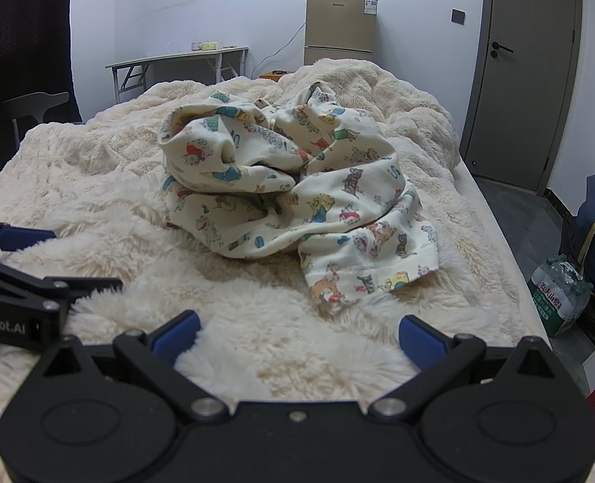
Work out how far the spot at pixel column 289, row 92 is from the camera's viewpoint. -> Approx. 25.6 inches.
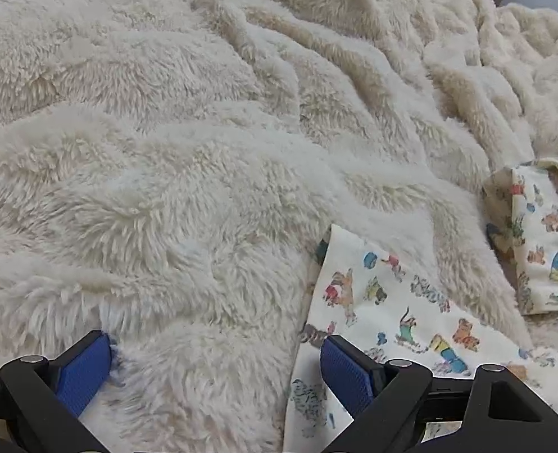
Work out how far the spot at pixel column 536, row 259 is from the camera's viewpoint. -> Approx. 9.6 inches.
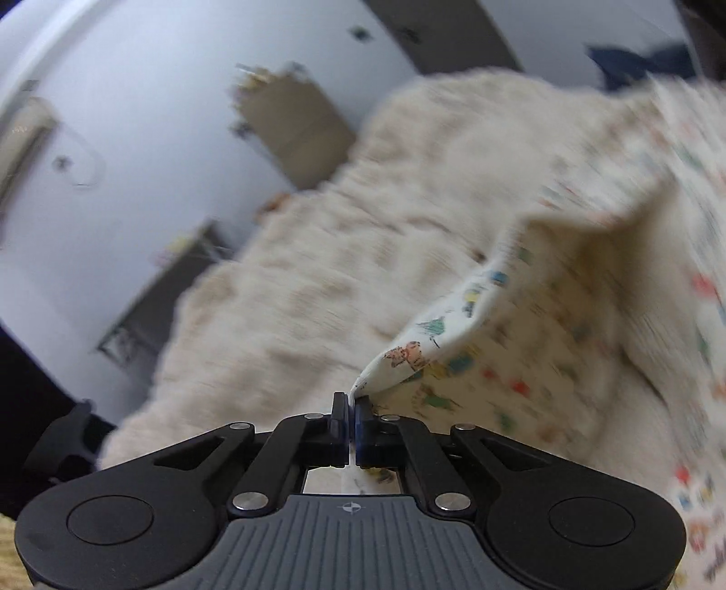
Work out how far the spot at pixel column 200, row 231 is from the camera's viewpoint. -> Approx. 66.5 inches.
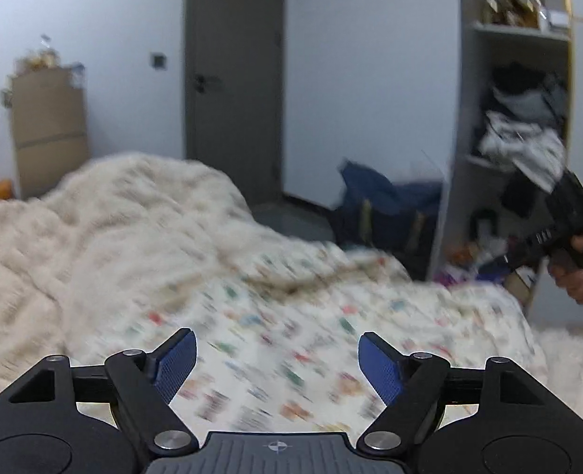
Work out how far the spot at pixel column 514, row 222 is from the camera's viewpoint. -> Approx. 54.2 inches.
